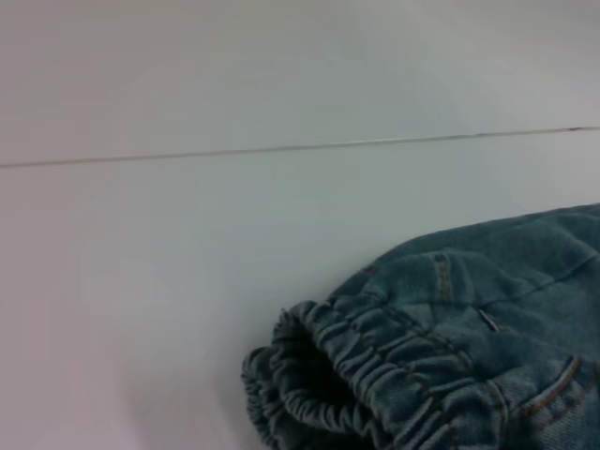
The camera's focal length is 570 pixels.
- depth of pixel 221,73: 18.2 inches
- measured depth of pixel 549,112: 21.0 inches
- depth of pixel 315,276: 12.0 inches
